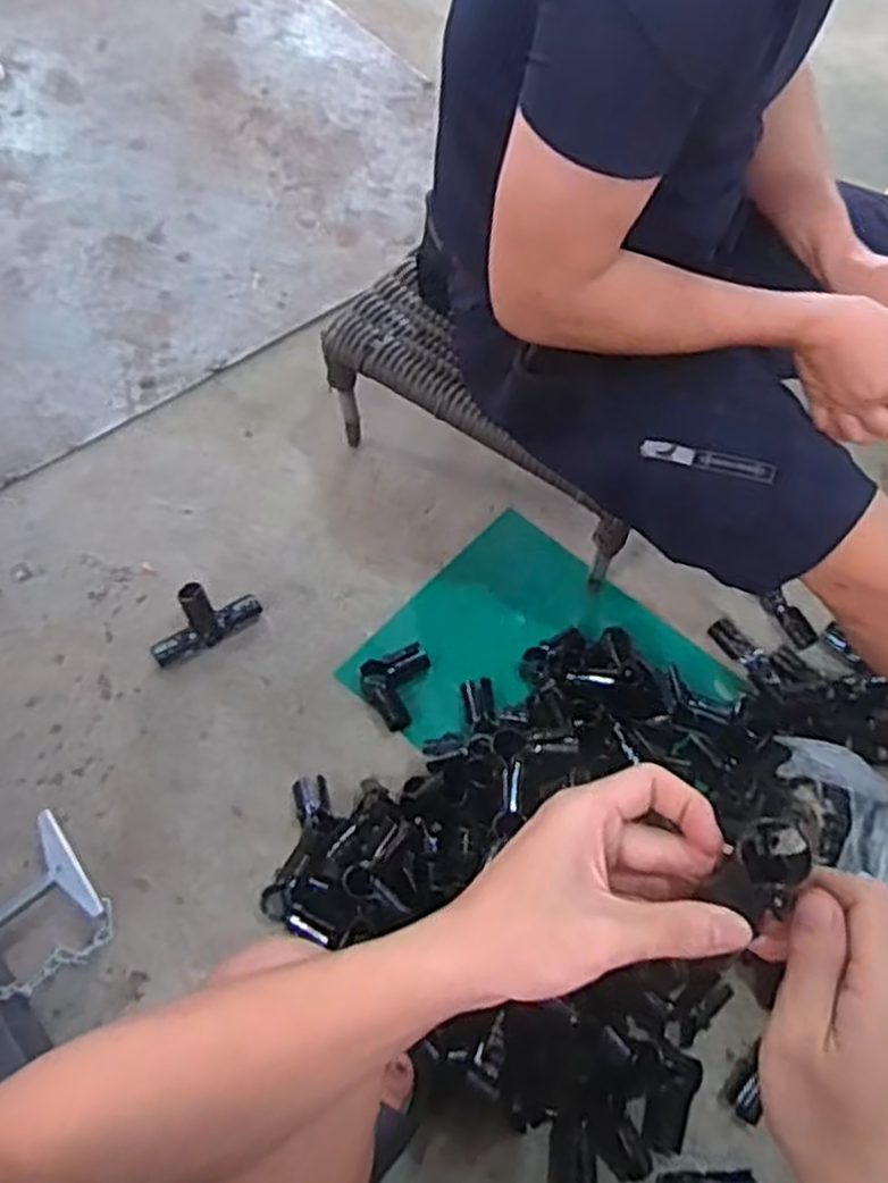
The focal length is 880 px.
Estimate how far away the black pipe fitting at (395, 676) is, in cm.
99.0
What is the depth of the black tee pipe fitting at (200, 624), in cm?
99.7
